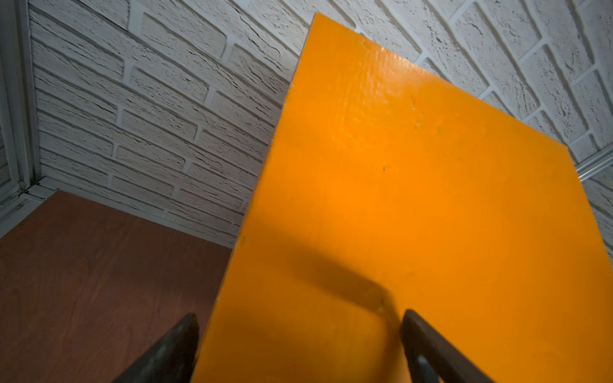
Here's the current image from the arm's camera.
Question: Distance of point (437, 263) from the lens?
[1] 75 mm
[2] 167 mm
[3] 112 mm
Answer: [3]

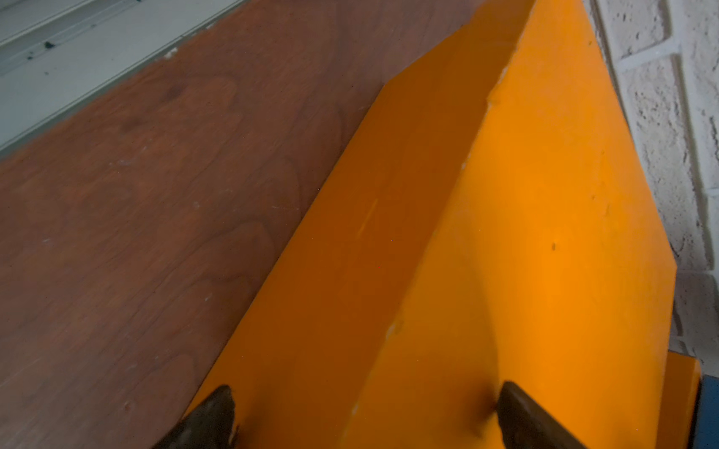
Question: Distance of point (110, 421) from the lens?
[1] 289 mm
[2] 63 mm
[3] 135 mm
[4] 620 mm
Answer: [3]

